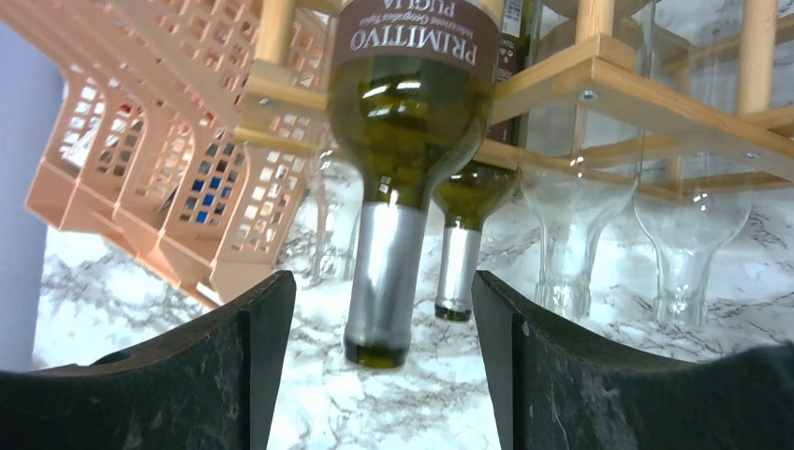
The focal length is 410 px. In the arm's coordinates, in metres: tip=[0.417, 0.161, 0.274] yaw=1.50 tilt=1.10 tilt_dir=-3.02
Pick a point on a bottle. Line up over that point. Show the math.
Bottle: pixel (418, 46)
Where the gripper would land: (402, 281)
Error right in the image ~ 0.017 m
Error up in the image ~ 0.084 m
Image right, in the arm's axes = (cos(yaw), sin(yaw)) = (cos(1.50), sin(1.50)) = (0.071, 0.997)
Image up, in the arm's axes = (-sin(yaw), cos(yaw)) = (-0.997, 0.071)
Move = error right * image right + error up * image up = 0.017 * (0.071, 0.997) + 0.084 * (-0.997, 0.071) = (-0.083, 0.023) m
Target = tip + move = (0.417, 0.161) + (-0.083, 0.023) = (0.334, 0.184) m
Distance to move = sqrt((-0.083)**2 + 0.023**2) = 0.086 m
Already lined up (within 0.02 m)? 0.086 >= 0.02, so no
